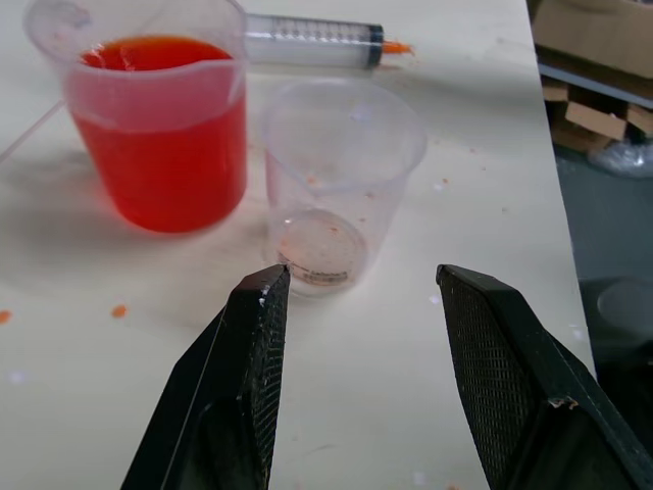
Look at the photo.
Estimate the camera's range to pixel [253, 449].
a) 12 centimeters b) 22 centimeters c) 4 centimeters d) 7 centimeters
Answer: d) 7 centimeters
Depth of pixel [199, 47] from the viewer?
a) 13 centimeters b) 22 centimeters c) 8 centimeters
Answer: b) 22 centimeters
Okay, pixel [466, 315] versus pixel [135, 56]: which one's closer to the camera?
a) pixel [135, 56] b) pixel [466, 315]
Answer: b) pixel [466, 315]
